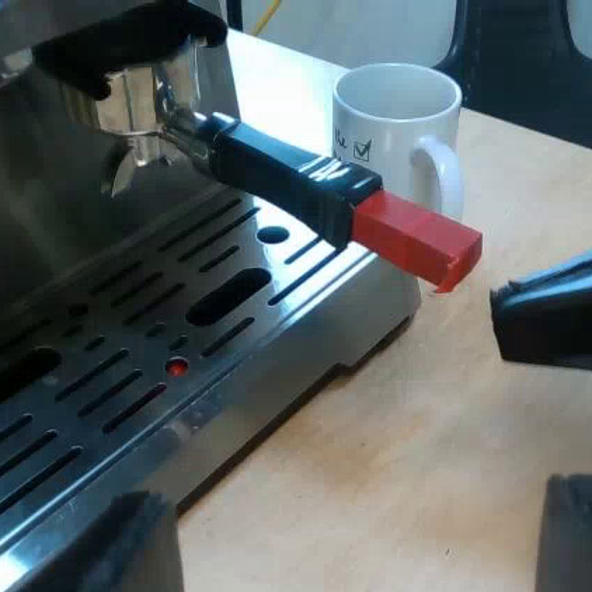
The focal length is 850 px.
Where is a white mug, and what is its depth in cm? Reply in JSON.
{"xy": [394, 139], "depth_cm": 51.1}
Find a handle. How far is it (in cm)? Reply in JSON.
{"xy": [431, 153], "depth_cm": 50.3}
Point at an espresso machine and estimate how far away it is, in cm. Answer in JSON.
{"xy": [104, 316], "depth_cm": 42.4}
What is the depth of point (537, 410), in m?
0.46
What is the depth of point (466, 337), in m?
0.51
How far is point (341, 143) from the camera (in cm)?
53.4
